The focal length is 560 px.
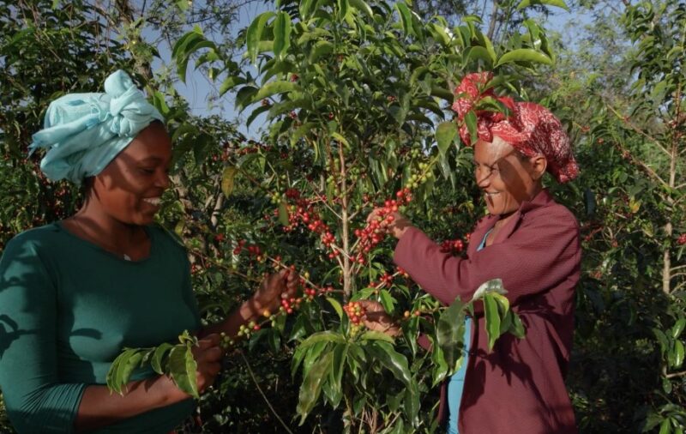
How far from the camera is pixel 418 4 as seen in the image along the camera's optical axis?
11.2 metres

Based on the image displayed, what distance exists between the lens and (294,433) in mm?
3107

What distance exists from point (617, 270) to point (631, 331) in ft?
1.34

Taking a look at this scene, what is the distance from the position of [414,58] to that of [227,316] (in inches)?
40.8

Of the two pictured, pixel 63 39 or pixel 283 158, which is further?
pixel 63 39

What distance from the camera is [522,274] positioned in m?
1.45

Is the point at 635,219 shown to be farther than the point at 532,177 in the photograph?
Yes

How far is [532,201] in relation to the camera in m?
1.62

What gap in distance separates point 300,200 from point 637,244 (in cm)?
232

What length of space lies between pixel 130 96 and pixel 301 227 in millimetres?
1646

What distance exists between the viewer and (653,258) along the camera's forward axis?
328 centimetres

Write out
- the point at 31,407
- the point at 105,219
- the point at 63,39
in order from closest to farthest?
the point at 31,407, the point at 105,219, the point at 63,39

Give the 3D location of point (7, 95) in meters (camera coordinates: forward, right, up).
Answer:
(2.74, -1.64, 0.59)

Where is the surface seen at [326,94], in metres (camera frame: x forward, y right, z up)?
(1.62, -0.05, 0.35)

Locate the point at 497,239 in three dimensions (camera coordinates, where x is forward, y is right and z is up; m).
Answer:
(1.63, 0.45, -0.07)

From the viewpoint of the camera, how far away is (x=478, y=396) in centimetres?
157

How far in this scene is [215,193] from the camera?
3129 millimetres

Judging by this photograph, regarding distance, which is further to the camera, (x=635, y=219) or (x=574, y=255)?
(x=635, y=219)

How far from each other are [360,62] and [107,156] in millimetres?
722

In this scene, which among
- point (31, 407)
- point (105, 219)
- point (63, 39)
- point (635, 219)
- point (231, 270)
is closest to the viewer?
point (31, 407)

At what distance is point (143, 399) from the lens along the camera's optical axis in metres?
1.29

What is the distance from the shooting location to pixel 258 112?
1748 mm

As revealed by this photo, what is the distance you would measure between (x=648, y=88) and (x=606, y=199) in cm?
72
